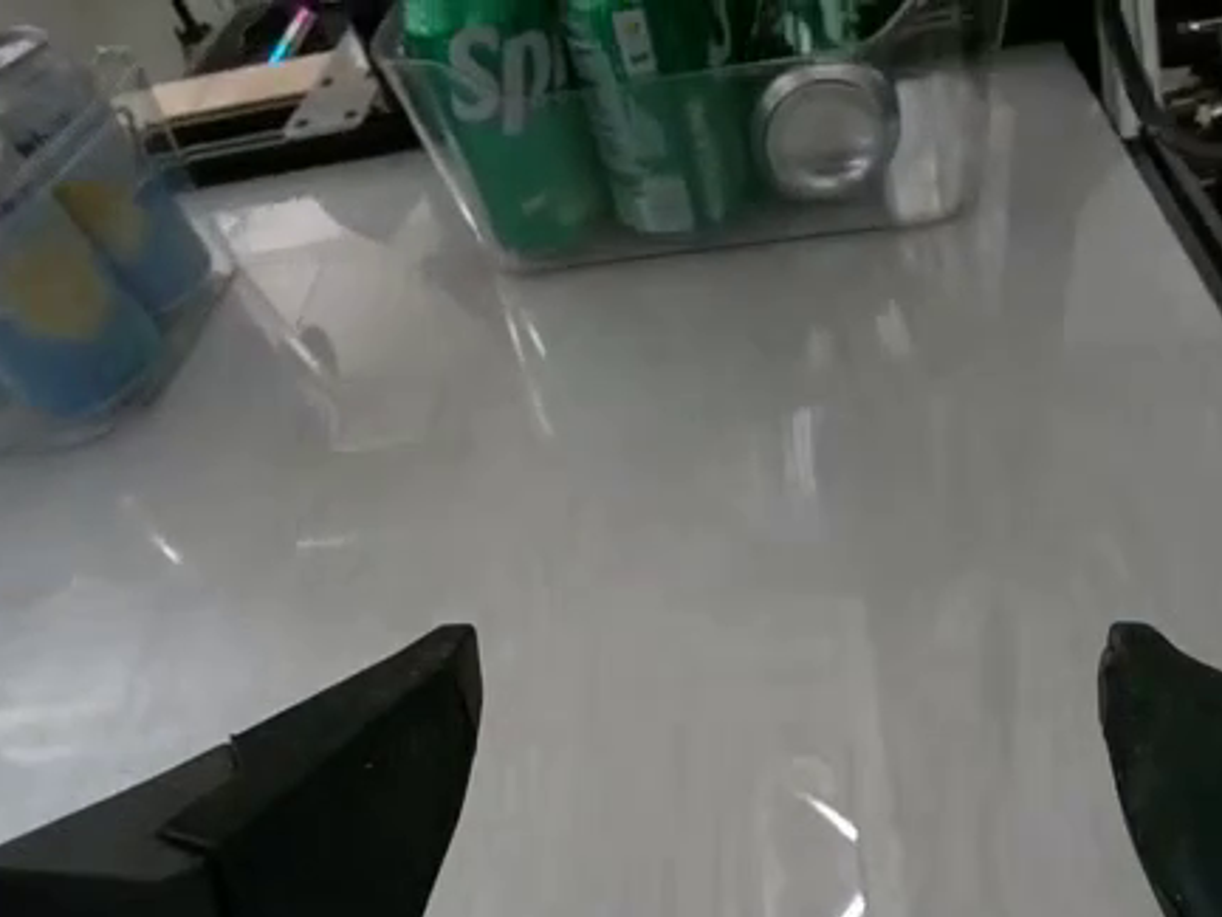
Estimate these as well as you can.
the silver lid located at column 825, row 125 width, estimated (centimetres): 5.7
distance the silver lid located at column 825, row 125 to the green can located at column 486, row 52 (centimetres): 13.5
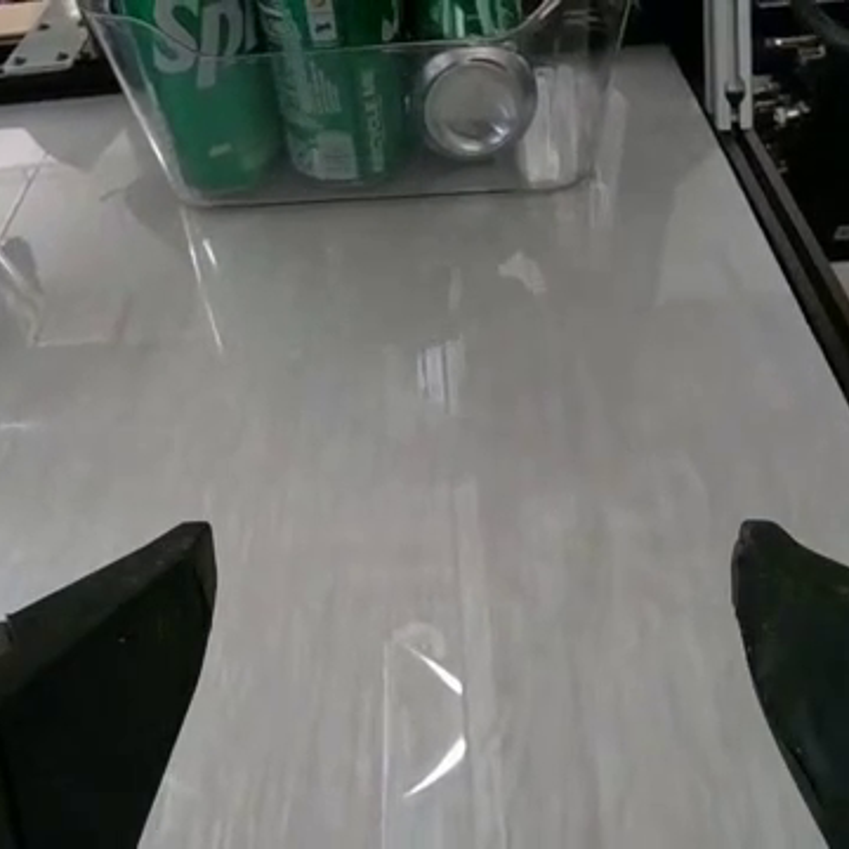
distance the silver lid located at column 477, row 97 to the green can located at column 340, row 86 (centimetres): 6.5
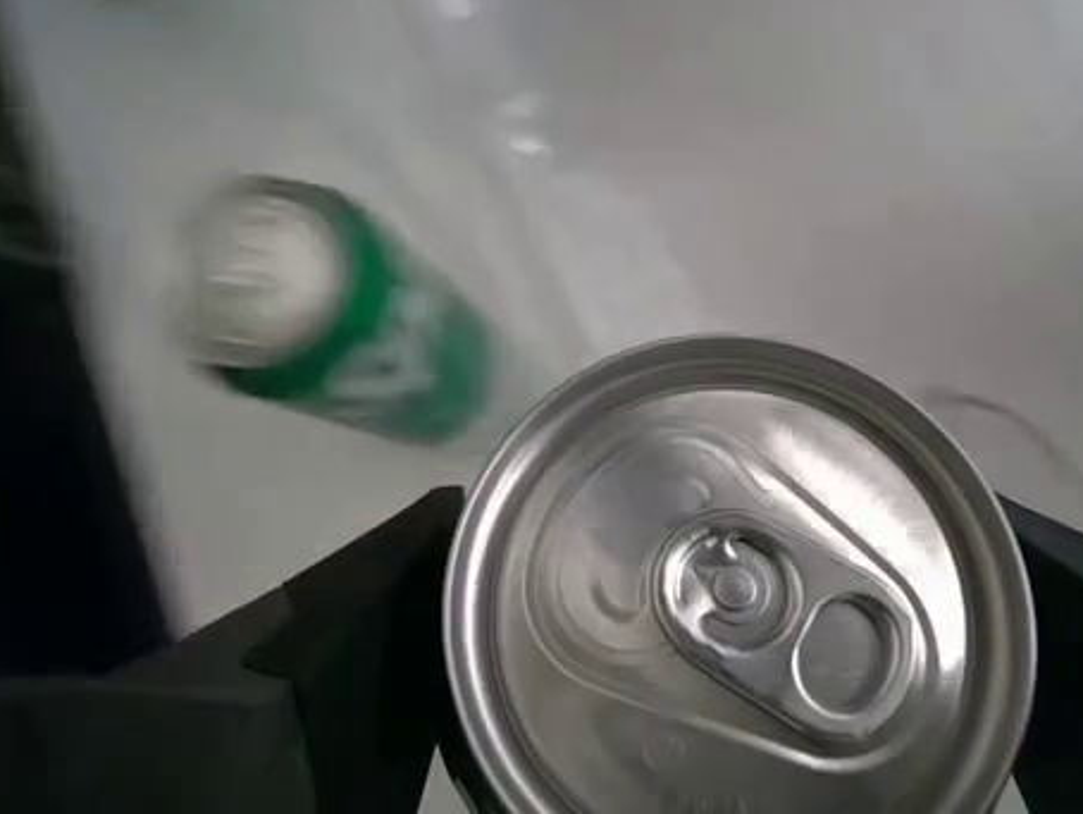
distance the silver-topped can located at column 740, row 609 to the green soda can located at column 337, row 333 (centimetres): 16.1
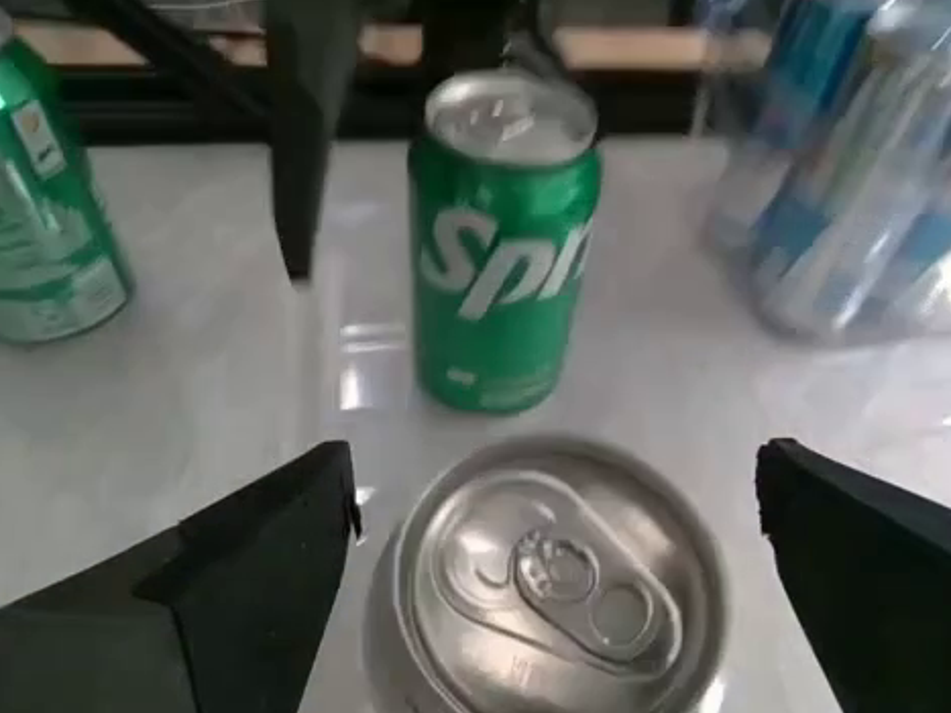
distance the silver-topped can located at column 548, row 616 to the green can located at column 501, row 149 (centimetres): 13.6
